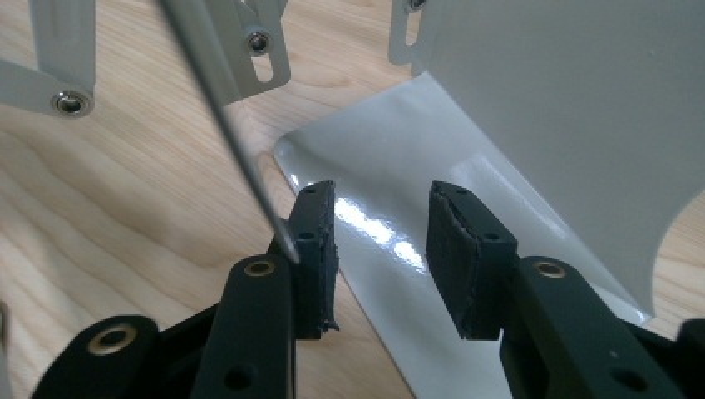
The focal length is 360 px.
1. Camera-to-glossy grey base plate near 398,157 range? Measure in cm.
About 15.9 centimetres
2. Distance of the point at 226,182 from camera < 40 centimetres?
Yes
3. Find which of the point at 152,157 and the point at 463,197 lies farther from the camera.
The point at 152,157
